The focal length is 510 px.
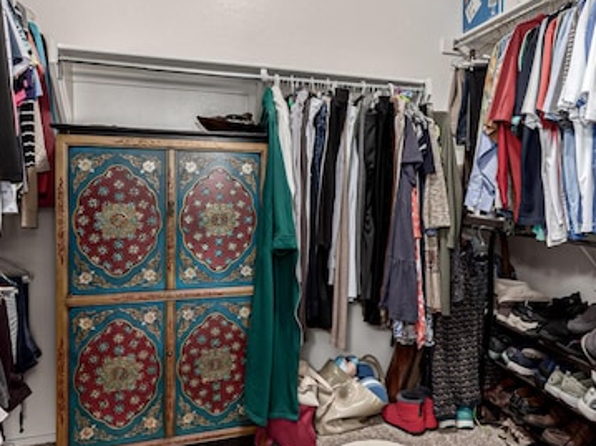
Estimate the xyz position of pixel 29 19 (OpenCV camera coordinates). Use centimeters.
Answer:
(-112, -88, 237)

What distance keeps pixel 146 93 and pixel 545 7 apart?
1.96m

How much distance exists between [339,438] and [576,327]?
123 cm

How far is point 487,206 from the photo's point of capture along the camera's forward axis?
2135mm

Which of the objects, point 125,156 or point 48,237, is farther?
point 48,237

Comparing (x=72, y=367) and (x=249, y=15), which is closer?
(x=72, y=367)

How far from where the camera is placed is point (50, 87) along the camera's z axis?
2.39 m

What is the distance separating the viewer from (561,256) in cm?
235

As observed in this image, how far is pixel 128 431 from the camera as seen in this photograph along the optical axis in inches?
90.3

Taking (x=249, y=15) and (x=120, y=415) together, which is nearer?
(x=120, y=415)

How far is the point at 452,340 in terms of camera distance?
8.12ft

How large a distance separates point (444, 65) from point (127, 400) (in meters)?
2.37

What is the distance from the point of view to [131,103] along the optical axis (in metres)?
2.64

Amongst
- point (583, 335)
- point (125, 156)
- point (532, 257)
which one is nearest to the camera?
point (583, 335)

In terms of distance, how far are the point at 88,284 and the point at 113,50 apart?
1.06m

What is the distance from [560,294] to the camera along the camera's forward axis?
7.85ft

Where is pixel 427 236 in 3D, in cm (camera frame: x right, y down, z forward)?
(62, 6, 236)

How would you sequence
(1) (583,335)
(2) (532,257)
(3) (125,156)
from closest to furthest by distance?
(1) (583,335), (3) (125,156), (2) (532,257)

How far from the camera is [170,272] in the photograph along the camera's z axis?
228 centimetres

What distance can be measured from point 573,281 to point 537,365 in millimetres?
481

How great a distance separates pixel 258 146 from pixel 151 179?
453 millimetres

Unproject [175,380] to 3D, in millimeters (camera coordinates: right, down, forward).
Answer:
(-495, 660, 2307)

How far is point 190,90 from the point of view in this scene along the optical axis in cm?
269
